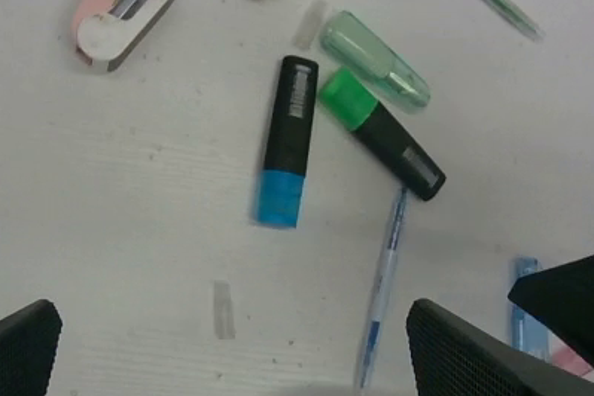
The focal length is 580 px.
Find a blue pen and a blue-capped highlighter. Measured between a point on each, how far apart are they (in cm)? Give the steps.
Blue pen: at (389, 259), depth ≈ 38.9 cm
Blue-capped highlighter: at (294, 110), depth ≈ 35.5 cm
Offset across the image ≈ 11.3 cm
Depth offset = 38.9 - 35.5 = 3.4 cm
Total distance = √(offset across the image² + depth offset²) = √(11.3² + 3.4²) = 11.8 cm
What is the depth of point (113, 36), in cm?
31.0
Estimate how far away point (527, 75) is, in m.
0.425
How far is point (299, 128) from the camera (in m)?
0.356
